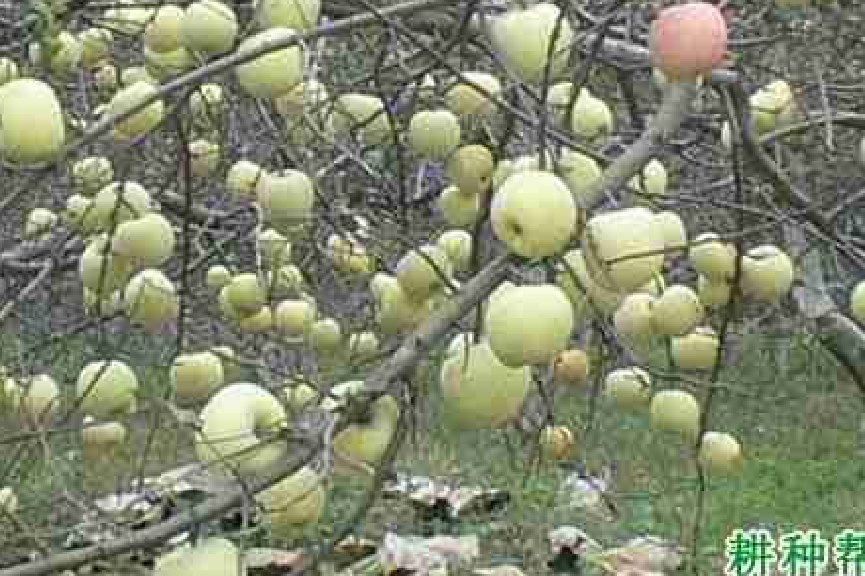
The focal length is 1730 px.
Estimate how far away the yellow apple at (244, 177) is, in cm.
275.4
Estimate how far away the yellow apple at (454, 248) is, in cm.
217.4
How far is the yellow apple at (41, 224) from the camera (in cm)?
338.7
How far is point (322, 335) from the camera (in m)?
2.98
